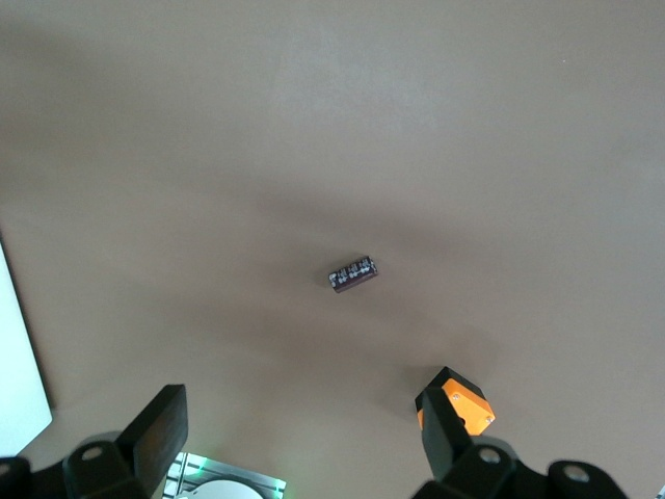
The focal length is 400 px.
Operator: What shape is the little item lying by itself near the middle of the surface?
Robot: A short cylinder
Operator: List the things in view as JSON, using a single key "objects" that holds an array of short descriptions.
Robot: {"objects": ["small dark cylinder with pale markings", "orange and black object", "pale flat panel", "pale object with a round white part and green glow", "two black gripper fingers", "plain greyish-beige surface"]}
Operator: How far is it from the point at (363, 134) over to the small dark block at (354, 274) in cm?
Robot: 18.2 centimetres
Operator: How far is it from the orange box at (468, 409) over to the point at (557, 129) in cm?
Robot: 38.1 centimetres
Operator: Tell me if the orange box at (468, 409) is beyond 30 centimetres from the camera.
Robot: yes
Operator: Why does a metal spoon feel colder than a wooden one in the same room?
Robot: Metal conducts heat away from your hand faster than wood does.
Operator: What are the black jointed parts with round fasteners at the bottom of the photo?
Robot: They are the fingers of a gripper.
